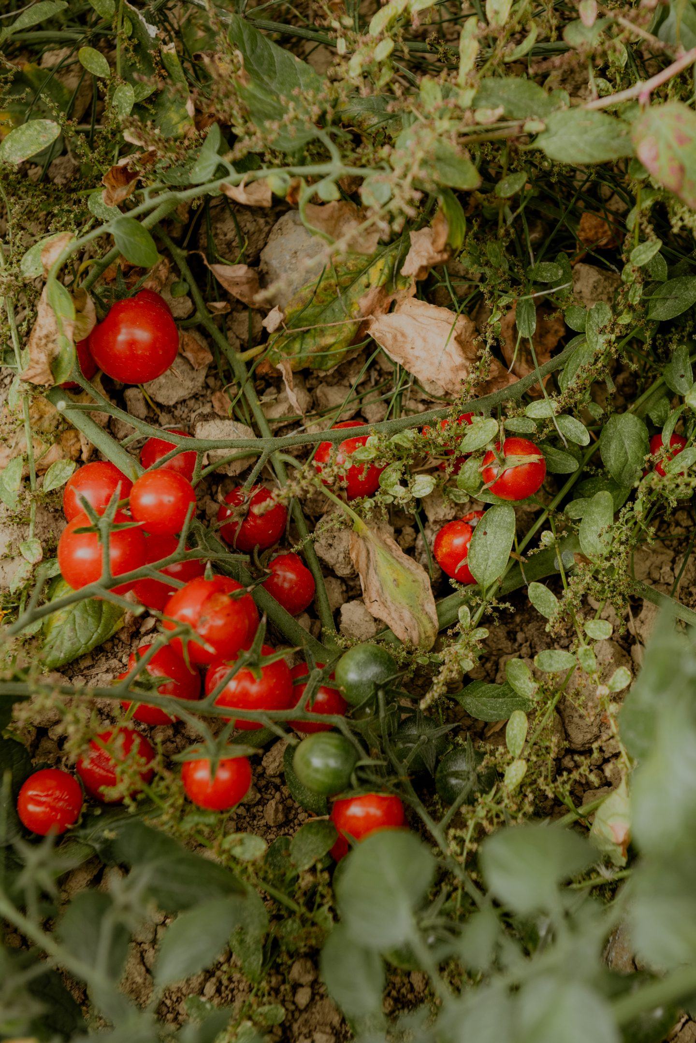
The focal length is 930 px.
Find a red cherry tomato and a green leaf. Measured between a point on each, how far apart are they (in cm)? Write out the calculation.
Red cherry tomato: pixel (213, 617), depth ≈ 29.0 cm
Green leaf: pixel (274, 83), depth ≈ 31.1 cm
Difference in the image plane ≈ 17.8 cm
Depth difference = 31.1 − 29.0 = 2.1 cm
Total distance = √(difference in the image plane² + depth difference²) = √(17.8² + 2.1²) = 17.9 cm
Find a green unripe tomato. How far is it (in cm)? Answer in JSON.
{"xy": [363, 672], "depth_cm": 30.7}
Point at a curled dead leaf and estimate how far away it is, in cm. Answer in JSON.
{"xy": [434, 345], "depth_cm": 35.8}
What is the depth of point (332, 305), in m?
0.379
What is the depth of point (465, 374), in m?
0.356
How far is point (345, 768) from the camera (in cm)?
28.3
